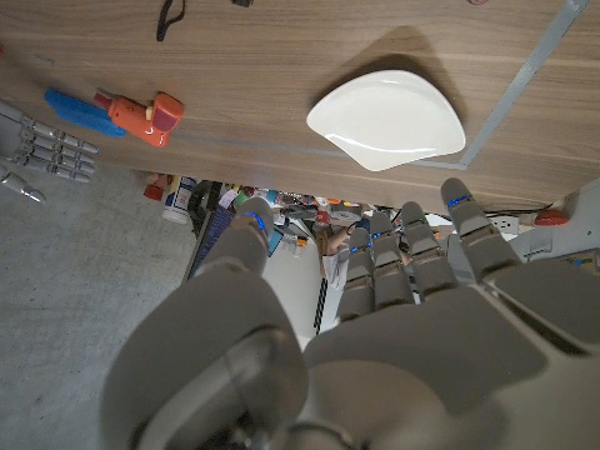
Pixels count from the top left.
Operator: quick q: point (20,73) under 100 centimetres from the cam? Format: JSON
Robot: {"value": true}
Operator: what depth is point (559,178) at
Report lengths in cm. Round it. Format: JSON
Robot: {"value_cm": 47}
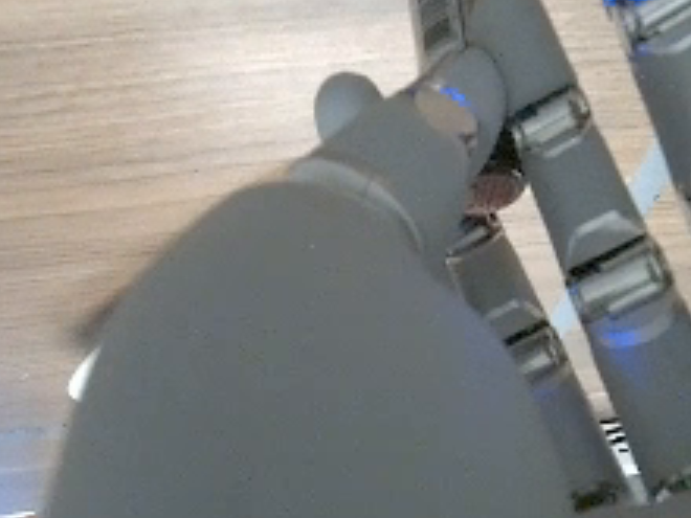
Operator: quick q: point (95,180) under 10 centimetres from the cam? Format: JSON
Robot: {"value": false}
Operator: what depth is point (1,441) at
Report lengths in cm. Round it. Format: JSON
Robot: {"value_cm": 52}
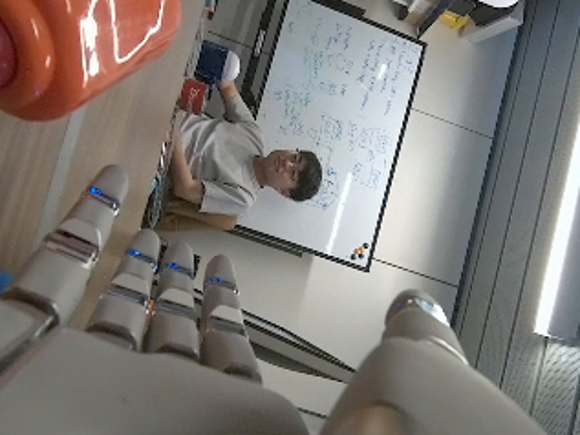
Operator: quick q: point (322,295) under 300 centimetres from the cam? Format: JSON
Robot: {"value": true}
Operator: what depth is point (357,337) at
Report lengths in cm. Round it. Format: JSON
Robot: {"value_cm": 226}
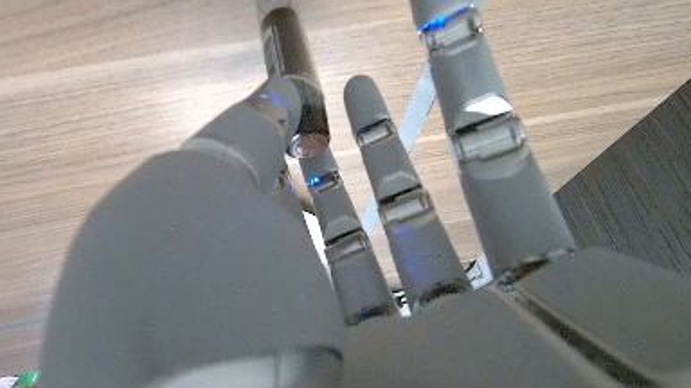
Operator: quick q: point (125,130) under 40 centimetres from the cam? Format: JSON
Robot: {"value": true}
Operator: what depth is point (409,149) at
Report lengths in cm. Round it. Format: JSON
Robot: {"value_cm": 33}
